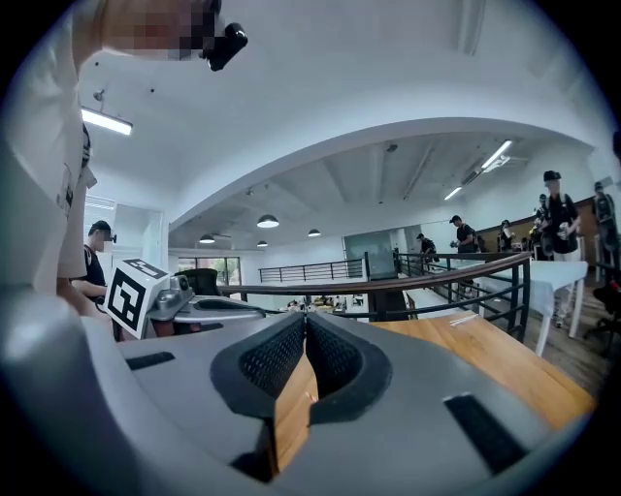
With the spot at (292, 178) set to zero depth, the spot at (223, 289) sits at -2.73 metres.
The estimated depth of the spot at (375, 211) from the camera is 6.37 metres.
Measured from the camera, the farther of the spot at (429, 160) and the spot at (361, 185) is the spot at (361, 185).
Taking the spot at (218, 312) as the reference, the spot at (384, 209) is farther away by 6.07 metres.
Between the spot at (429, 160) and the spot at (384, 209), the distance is 3.23 metres.
